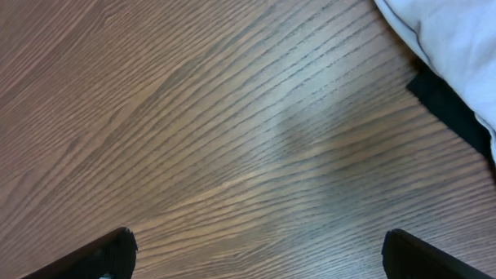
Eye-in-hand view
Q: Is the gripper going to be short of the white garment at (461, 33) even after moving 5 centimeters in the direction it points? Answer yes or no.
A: Yes
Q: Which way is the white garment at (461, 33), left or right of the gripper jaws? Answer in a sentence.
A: With respect to the fingers, the white garment at (461, 33) is located on the right.
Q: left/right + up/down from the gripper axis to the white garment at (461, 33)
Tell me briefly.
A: Go 11.9 centimeters right and 6.7 centimeters up.
